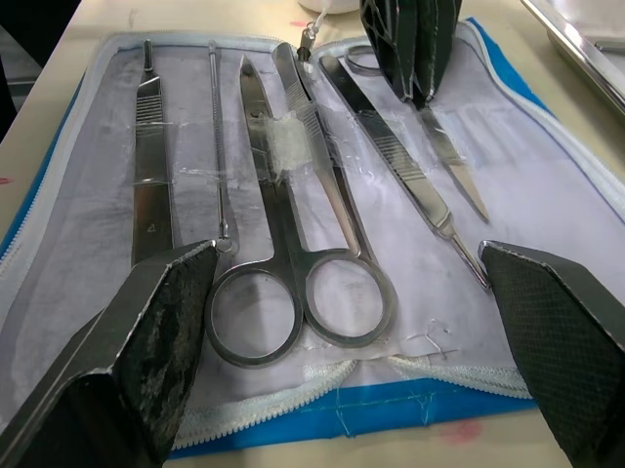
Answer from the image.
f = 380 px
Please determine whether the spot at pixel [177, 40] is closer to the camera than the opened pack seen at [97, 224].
no

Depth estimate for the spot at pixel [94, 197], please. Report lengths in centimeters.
Close to 11.0 cm.

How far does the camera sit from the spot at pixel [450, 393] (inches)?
The camera is 3.3 in from the spot at pixel [450, 393].

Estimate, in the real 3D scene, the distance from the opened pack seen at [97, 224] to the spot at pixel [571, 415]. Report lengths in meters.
0.115 m

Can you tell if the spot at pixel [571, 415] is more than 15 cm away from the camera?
no

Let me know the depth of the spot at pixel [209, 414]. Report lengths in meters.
It's roughly 0.080 m from the lens.

